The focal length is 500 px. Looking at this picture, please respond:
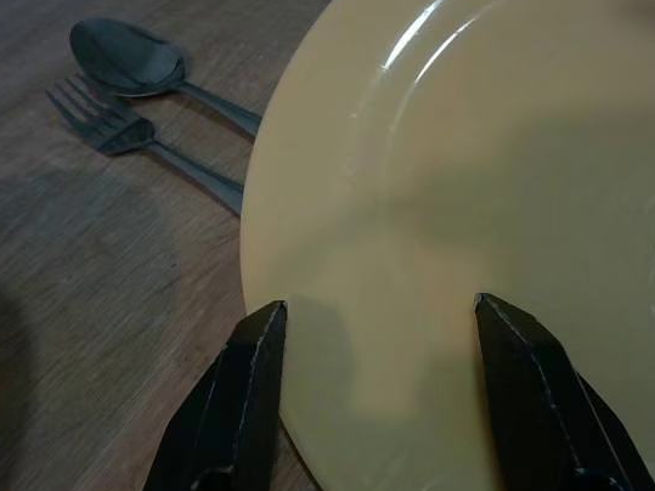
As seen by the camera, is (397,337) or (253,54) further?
(253,54)

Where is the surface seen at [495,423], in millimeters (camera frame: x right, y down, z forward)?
(31, 33, 90)

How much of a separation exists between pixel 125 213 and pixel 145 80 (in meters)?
0.078

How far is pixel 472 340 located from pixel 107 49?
204mm

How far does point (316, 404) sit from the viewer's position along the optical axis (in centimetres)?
9.7

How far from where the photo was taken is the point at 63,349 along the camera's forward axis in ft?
0.462

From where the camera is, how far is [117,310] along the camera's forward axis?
5.74 inches

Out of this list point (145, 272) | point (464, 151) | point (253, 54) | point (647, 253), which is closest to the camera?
point (647, 253)

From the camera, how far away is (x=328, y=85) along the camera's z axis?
138mm

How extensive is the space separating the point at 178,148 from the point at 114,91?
0.059 meters

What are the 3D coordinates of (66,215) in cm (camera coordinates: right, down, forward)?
(-9.2, -1.0, 17.6)

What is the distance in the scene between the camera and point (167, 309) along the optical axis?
14.2 centimetres

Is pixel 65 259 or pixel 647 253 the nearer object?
pixel 647 253

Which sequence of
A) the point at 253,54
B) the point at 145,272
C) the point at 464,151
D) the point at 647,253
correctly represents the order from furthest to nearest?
the point at 253,54, the point at 145,272, the point at 464,151, the point at 647,253

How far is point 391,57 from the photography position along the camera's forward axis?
0.140m

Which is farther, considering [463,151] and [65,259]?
[65,259]

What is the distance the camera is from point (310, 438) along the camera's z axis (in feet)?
0.307

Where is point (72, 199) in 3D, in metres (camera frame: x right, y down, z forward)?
(-0.092, -0.017, 0.181)

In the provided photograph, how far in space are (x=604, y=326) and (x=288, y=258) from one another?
7.0cm

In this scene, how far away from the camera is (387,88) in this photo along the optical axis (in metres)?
0.138

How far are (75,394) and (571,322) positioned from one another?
123mm

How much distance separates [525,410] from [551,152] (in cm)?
6.8

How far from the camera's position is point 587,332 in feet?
0.325
